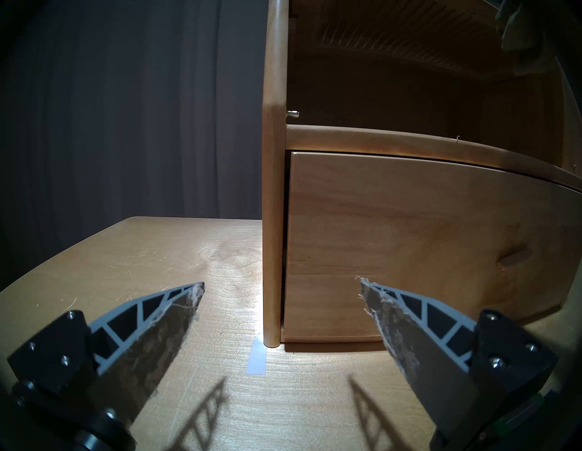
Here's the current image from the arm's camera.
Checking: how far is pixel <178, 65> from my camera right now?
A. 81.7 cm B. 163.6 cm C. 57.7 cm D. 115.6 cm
A. 81.7 cm
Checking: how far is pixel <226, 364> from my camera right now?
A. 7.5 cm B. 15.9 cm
B. 15.9 cm
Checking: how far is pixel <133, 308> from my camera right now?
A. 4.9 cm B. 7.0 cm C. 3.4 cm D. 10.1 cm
B. 7.0 cm
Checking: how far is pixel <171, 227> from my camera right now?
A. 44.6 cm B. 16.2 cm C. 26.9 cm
A. 44.6 cm
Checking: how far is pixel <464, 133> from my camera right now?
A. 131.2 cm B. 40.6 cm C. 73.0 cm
B. 40.6 cm
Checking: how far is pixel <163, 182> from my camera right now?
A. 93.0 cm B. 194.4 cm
A. 93.0 cm
